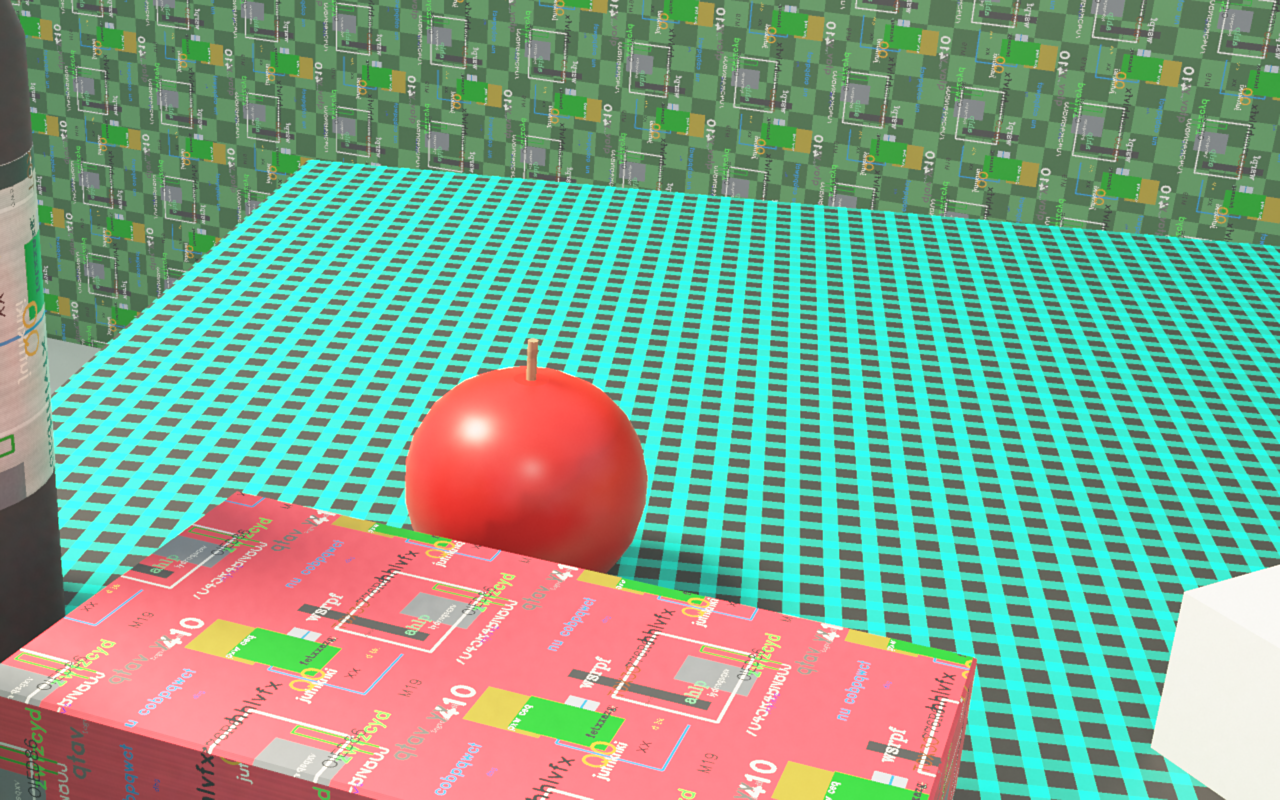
**How far is point (x=485, y=491) from where the picture was taken?
a: 39.8 centimeters
b: 20.1 centimeters
c: 10.1 centimeters
d: 78.9 centimeters**
a

**Is the camera more than 17 centimeters away from point (x=661, y=675)?
a: No
b: Yes**
b

**How far away from the viewer does point (x=527, y=431) sit?
a: 59.5 centimeters
b: 40.1 centimeters**
b

**Which sits further from the lens, point (x=672, y=397) or point (x=459, y=440)?
a: point (x=672, y=397)
b: point (x=459, y=440)**
a

**Guess how far point (x=977, y=714) is from the lens.
a: 39.4 centimeters
b: 25.8 centimeters
c: 16.9 centimeters**
a

**Report the depth value at point (x=561, y=760).
a: 68.2 centimeters
b: 30.1 centimeters
c: 45.3 centimeters**
b

**Could you tell me how far apart point (x=527, y=431) and point (x=561, y=760) really are?
a: 11.5 centimeters
b: 20.7 centimeters**
a

